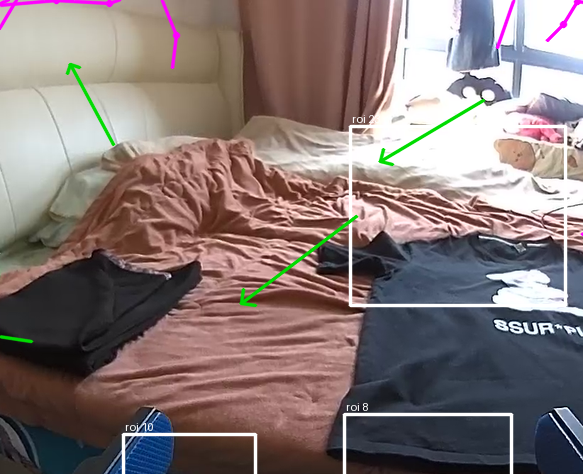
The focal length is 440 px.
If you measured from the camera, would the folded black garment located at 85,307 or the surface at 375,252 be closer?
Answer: the folded black garment located at 85,307
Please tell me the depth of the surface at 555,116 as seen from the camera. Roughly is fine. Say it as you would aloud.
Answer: one thousand eight hundred nineteen millimetres
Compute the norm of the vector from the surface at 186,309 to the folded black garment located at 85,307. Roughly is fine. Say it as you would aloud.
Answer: one hundred fifty-two millimetres
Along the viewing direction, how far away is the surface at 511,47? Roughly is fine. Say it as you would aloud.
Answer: two thousand two hundred fifty-three millimetres
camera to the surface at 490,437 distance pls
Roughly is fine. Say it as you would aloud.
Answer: three hundred thirty-eight millimetres
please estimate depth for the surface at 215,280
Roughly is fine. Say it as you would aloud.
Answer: seven hundred twenty-five millimetres
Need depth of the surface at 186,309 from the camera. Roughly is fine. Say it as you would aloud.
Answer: six hundred twenty millimetres
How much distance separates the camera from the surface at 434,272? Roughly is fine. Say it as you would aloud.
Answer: seven hundred sixty-eight millimetres
